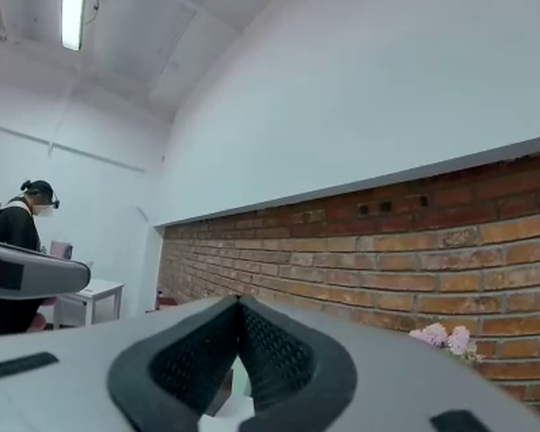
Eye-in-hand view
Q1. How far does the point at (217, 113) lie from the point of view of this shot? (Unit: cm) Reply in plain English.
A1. Measured from the camera, the point at (217, 113) is 138cm away.

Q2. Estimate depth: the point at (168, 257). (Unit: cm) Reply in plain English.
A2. The z-distance from the camera to the point at (168, 257) is 200cm.

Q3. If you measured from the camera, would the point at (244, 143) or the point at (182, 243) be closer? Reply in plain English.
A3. Depth-wise, of the point at (244, 143) and the point at (182, 243), the nearer is the point at (244, 143).

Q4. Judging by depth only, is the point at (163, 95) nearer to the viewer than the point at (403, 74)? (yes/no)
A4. no

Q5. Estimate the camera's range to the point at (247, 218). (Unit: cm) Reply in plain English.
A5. Along the camera's viewing axis, the point at (247, 218) is 113cm out.

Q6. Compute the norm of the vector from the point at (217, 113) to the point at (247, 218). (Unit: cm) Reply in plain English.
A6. A string stretched from the point at (217, 113) to the point at (247, 218) would measure 85cm.

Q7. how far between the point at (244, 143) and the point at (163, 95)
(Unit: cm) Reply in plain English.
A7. The segment joining the point at (244, 143) and the point at (163, 95) has a length of 212cm.

